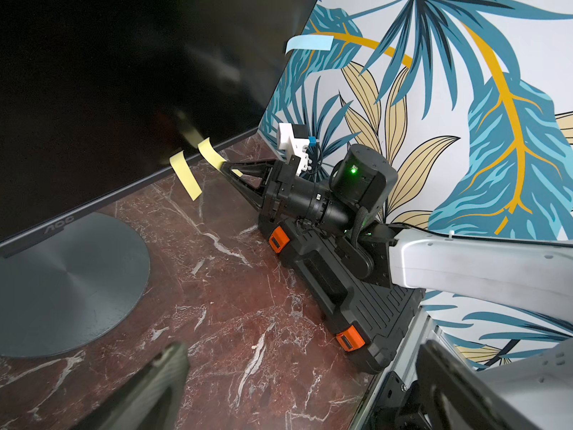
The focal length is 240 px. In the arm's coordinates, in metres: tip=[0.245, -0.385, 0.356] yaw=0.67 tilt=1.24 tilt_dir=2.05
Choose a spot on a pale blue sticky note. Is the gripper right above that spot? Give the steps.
Pale blue sticky note: at (308, 42)
Going straight down, the gripper lands at: (178, 415)
Error right in the picture ~ 0.008 m
Error up in the picture ~ 0.365 m
Picture right, in the arm's axes = (cos(yaw), sin(yaw)) = (cos(0.67), sin(0.67)) = (0.784, 0.621)
Picture up, in the arm's axes = (-sin(yaw), cos(yaw)) = (-0.621, 0.784)
Move = error right * picture right + error up * picture up = 0.008 * (0.784, 0.621) + 0.365 * (-0.621, 0.784) = (-0.220, 0.291) m
Goal = tip + move = (0.245, -0.385) + (-0.220, 0.291) = (0.025, -0.094) m
Length of the move = sqrt((-0.220)**2 + 0.291**2) = 0.365 m
Lined up (within 0.02 m)? 0.365 >= 0.02, so no
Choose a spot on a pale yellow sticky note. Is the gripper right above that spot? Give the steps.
Pale yellow sticky note: at (177, 160)
Going straight down, the gripper lands at: (178, 415)
Error right in the picture ~ -0.100 m
Error up in the picture ~ 0.228 m
Picture right, in the arm's axes = (cos(yaw), sin(yaw)) = (cos(0.67), sin(0.67)) = (0.784, 0.621)
Picture up, in the arm's axes = (-sin(yaw), cos(yaw)) = (-0.621, 0.784)
Move = error right * picture right + error up * picture up = -0.100 * (0.784, 0.621) + 0.228 * (-0.621, 0.784) = (-0.220, 0.117) m
Goal = tip + move = (0.245, -0.385) + (-0.220, 0.117) = (0.025, -0.268) m
Length of the move = sqrt((-0.220)**2 + 0.117**2) = 0.249 m
Lined up (within 0.02 m)? 0.249 >= 0.02, so no
